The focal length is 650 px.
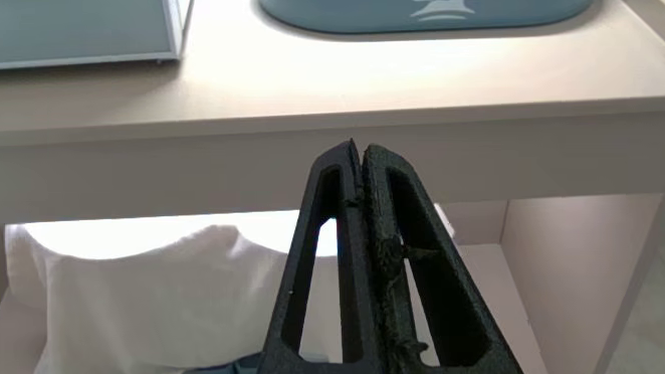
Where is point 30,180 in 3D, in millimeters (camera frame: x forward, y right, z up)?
(523, -246, 5)

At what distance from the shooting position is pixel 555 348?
0.861 meters

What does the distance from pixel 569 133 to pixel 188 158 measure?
0.998 ft

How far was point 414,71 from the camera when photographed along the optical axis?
54.7 centimetres

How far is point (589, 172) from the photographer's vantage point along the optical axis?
561 mm

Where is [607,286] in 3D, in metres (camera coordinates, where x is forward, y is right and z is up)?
(0.704, 0.292, -0.106)

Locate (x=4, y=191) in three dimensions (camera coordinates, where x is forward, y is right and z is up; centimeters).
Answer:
(52.9, -27.1, -0.4)

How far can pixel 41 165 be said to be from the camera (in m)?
0.514

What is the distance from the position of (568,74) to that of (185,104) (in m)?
0.308

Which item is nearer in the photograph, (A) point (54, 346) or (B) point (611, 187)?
(B) point (611, 187)

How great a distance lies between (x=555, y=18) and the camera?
0.611 m

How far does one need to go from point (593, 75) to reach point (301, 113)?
0.237 meters

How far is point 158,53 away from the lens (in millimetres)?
538

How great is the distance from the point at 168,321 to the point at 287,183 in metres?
0.340

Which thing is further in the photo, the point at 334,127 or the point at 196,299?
the point at 196,299

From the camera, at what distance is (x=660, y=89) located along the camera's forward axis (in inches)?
20.35

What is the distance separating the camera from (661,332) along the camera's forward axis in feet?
4.756

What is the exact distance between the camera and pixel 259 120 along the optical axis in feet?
1.639

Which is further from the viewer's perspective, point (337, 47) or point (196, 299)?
point (196, 299)

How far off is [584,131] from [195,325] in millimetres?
501

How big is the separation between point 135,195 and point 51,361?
382 millimetres
